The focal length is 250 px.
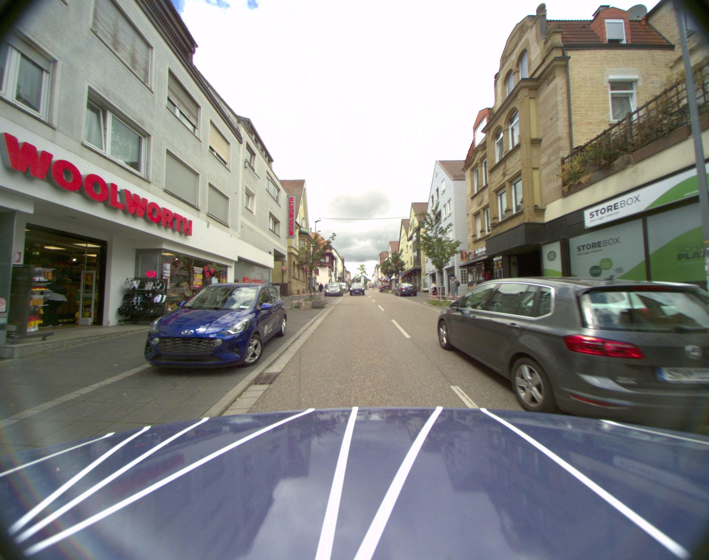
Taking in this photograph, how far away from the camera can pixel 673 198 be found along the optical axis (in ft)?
22.4

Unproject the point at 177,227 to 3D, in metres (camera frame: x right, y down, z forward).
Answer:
(-6.19, -1.92, 8.66)

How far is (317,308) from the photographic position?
45.7ft

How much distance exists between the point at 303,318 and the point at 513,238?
36.1 feet

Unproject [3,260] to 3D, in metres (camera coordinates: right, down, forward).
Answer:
(-6.67, -0.42, 4.71)

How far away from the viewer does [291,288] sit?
25884 millimetres

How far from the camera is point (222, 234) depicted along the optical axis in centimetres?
1176

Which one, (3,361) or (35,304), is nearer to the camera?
(3,361)

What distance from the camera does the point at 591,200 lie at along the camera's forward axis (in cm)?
947

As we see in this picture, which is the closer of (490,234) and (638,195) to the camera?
(638,195)

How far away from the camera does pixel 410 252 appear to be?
43.3m

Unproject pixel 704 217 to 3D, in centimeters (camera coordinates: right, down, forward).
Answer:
(702, -131, 501)

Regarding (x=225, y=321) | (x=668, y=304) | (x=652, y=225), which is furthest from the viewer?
(x=652, y=225)

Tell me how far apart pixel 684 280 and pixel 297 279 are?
86.3 ft

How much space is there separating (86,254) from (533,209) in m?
20.1

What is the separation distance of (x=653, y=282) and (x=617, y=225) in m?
2.17

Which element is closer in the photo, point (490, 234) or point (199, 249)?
point (199, 249)

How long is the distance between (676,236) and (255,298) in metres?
11.2

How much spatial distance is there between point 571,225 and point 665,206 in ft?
10.6

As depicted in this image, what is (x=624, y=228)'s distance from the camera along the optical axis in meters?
8.31

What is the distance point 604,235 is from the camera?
351 inches

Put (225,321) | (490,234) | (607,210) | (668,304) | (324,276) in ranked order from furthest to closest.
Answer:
(324,276) → (490,234) → (607,210) → (225,321) → (668,304)

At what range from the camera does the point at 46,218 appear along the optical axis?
18.4ft
